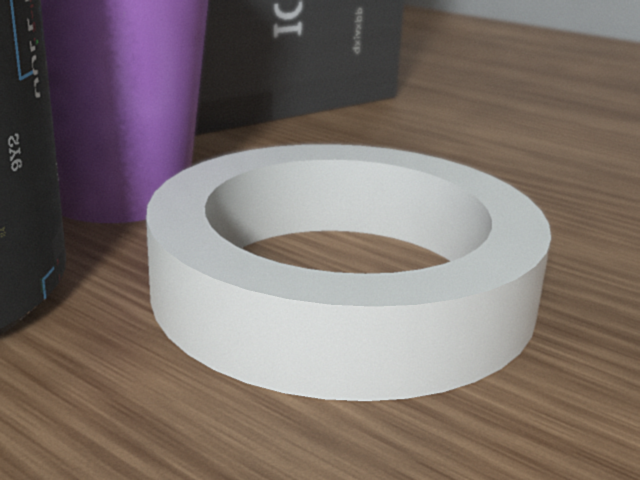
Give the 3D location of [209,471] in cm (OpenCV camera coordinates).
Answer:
(-2.1, 4.5, 15.9)

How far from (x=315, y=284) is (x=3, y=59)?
0.269 feet

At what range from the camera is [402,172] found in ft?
0.821

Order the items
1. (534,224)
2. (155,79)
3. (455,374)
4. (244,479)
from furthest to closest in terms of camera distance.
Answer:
(155,79)
(534,224)
(455,374)
(244,479)

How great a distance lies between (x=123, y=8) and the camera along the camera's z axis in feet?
0.746

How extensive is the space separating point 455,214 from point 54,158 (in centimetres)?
11.3

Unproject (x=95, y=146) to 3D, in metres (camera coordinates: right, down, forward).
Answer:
(-0.068, -0.028, 0.247)

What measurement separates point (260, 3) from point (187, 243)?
176mm

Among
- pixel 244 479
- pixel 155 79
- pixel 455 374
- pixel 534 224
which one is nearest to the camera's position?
pixel 244 479

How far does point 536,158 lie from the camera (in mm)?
337

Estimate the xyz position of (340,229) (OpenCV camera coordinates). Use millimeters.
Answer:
(7, -3, 263)

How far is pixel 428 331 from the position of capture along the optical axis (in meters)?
0.177

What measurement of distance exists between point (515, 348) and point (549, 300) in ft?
0.113

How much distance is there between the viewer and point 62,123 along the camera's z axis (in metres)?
0.245

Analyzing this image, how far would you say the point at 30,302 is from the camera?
0.650 feet

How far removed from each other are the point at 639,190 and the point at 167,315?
0.195 meters

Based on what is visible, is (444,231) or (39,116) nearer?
(39,116)

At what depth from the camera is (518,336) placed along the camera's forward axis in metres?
0.197

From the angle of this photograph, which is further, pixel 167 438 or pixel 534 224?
pixel 534 224

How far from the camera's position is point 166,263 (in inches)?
7.57

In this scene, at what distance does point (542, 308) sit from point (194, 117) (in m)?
0.126

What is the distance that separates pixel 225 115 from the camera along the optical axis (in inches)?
13.76
